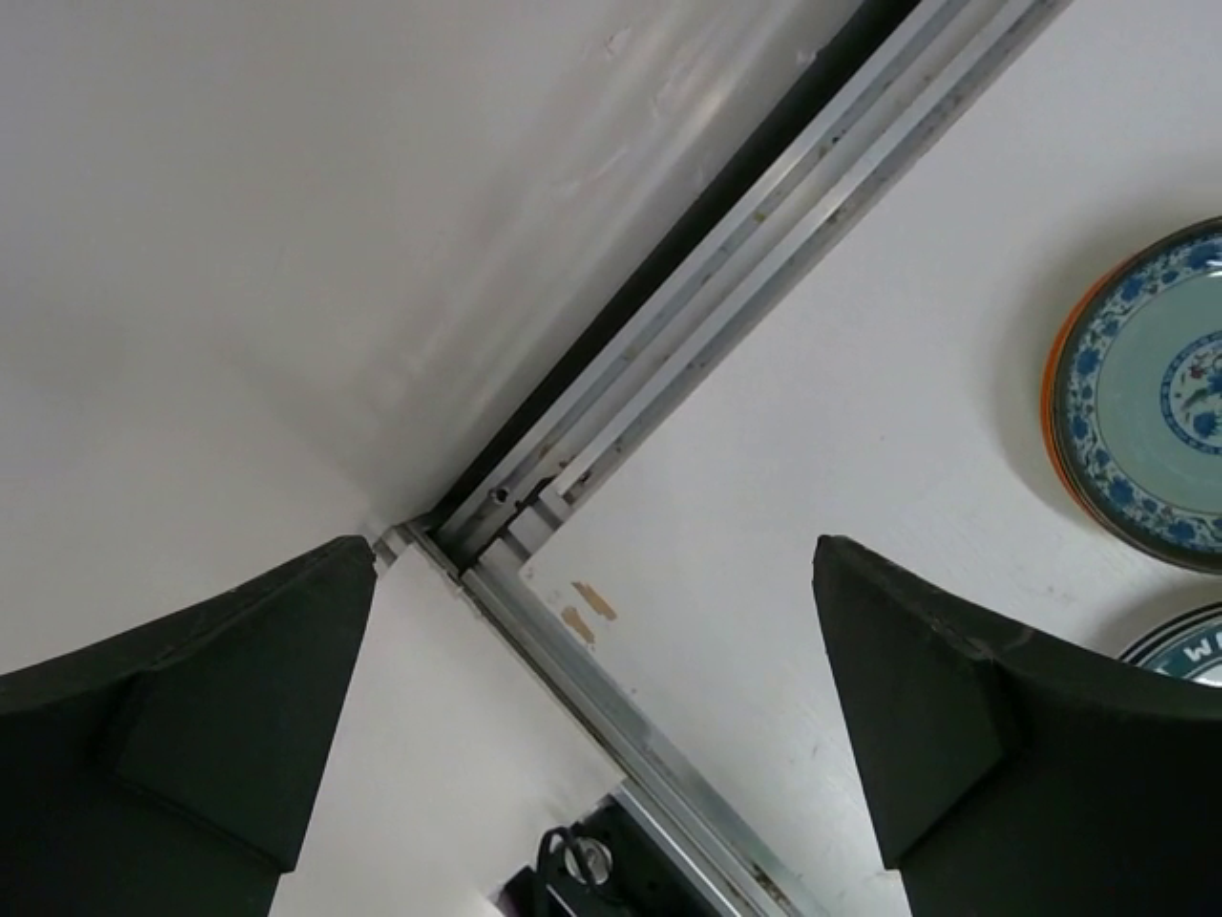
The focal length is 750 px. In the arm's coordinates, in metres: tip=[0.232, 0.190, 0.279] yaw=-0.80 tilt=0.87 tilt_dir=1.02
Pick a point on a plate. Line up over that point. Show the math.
Plate: at (1135, 363)
Going straight down, the gripper lands at: (742, 471)
Offset right in the image ~ 0.175 m
Offset up in the image ~ 0.052 m
Image right, in the arm's axes = (cos(yaw), sin(yaw)) = (cos(-0.80), sin(-0.80)) = (0.697, -0.717)
Image up, in the arm's axes = (-sin(yaw), cos(yaw)) = (0.717, 0.697)
Move = offset right * image right + offset up * image up = 0.175 * (0.697, -0.717) + 0.052 * (0.717, 0.697) = (0.159, -0.089) m
Goal = tip + move = (0.232, 0.190) + (0.159, -0.089) = (0.391, 0.101) m
Length of the move = sqrt(0.159**2 + (-0.089)**2) = 0.182 m
Lined up to begin with (within 0.02 m)? 0.182 >= 0.02, so no
